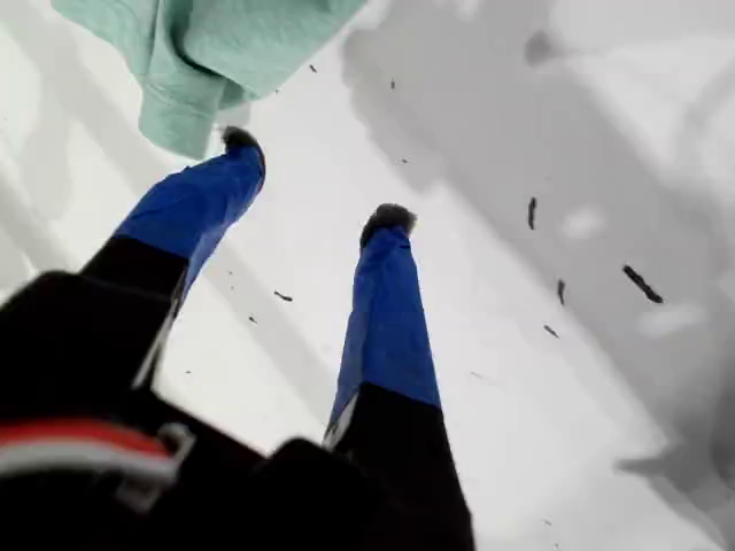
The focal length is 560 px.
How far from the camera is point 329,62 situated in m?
0.224

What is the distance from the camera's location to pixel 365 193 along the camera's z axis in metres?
0.240

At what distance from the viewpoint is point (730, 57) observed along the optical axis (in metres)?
0.151

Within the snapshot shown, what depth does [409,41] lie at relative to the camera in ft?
0.660
